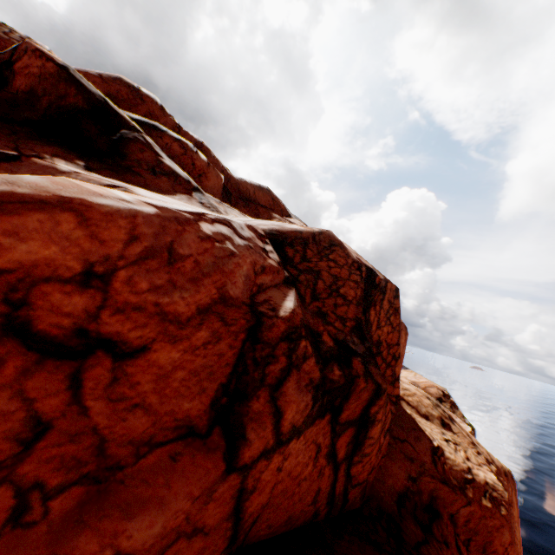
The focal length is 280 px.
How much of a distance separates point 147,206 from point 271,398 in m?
4.29

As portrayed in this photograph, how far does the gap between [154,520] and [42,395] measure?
96.4 inches

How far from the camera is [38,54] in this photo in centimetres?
1073

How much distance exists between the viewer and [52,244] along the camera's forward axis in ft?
11.3

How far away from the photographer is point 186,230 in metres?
4.71

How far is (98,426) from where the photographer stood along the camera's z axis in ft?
13.8

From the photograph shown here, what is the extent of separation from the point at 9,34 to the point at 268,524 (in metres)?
26.3

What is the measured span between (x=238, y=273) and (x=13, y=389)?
3.78 metres

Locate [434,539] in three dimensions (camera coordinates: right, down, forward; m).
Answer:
(5.22, 8.70, 9.20)

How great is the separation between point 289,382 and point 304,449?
162 centimetres

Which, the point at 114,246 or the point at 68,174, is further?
the point at 68,174

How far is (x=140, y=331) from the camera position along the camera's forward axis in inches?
170

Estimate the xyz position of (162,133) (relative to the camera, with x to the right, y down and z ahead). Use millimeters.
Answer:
(-6366, -8000, 15375)

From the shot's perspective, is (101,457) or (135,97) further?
(135,97)

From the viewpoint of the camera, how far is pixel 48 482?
3.73 metres

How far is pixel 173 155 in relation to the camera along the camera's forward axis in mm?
15742

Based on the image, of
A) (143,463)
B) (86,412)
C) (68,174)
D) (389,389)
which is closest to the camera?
(86,412)

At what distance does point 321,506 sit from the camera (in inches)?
277

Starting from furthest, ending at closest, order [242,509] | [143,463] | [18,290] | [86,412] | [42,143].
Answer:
[42,143] > [242,509] > [143,463] > [86,412] > [18,290]

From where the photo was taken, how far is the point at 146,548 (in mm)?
3998

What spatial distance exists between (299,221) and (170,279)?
81.3 feet

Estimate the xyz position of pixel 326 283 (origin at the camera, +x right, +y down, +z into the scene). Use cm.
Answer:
(144, 17, 816)

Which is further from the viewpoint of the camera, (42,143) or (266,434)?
(42,143)
